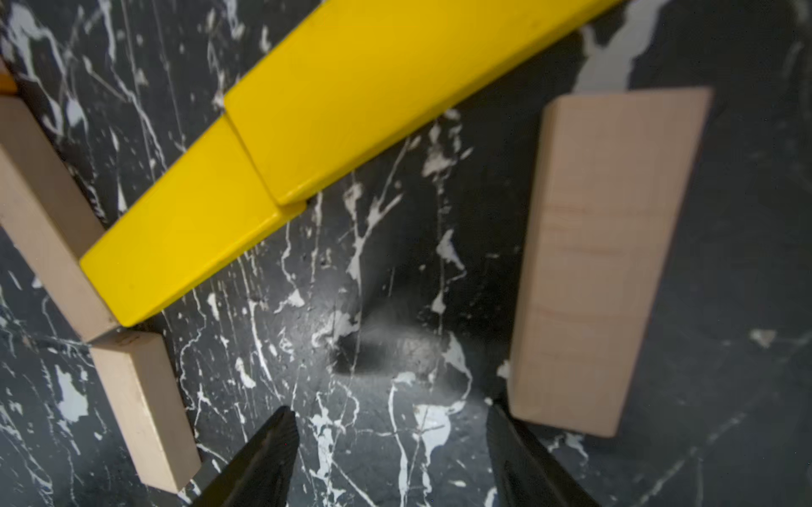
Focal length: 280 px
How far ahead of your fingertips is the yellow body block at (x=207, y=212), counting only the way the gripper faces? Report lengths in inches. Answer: Approximately 0.5 in
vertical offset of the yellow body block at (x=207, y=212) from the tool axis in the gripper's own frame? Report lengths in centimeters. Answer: Up by 6.3 cm
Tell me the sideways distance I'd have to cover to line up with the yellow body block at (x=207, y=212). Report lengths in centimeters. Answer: Left by 5.3 cm
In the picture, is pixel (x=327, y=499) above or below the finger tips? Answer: Below
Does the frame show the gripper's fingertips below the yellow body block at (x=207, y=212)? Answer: Yes
